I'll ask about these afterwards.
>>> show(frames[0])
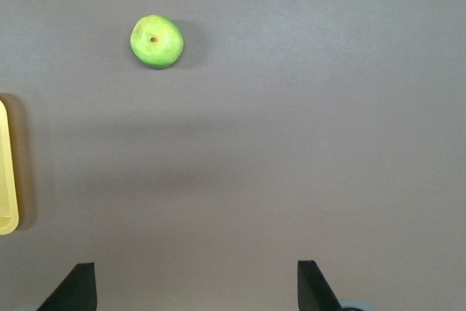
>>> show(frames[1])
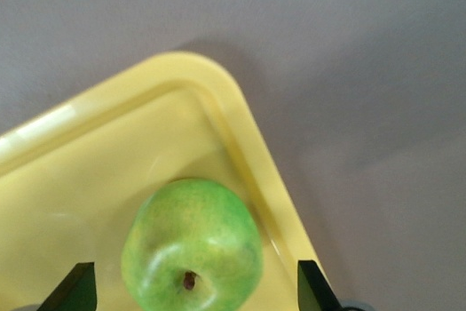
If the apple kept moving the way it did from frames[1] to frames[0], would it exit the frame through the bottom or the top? the top
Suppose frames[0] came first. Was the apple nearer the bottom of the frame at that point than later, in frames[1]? no
